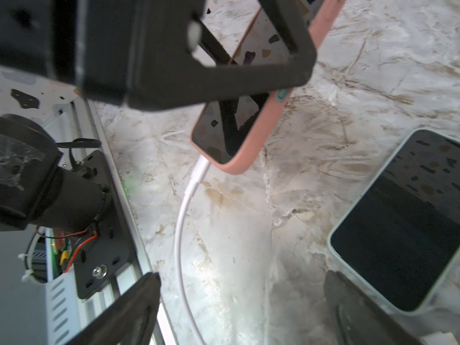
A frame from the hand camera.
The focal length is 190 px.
how much further forward from the gripper tips to the pink-cased phone
In centimeters, please. Tell me briefly.
Looks like 2.4 centimetres.

how far to strafe and how far to raise or lower to aim at the pink-cased phone
In centimeters, please. Tell me briefly.
0.3 centimetres to the left and 4.9 centimetres up, roughly.

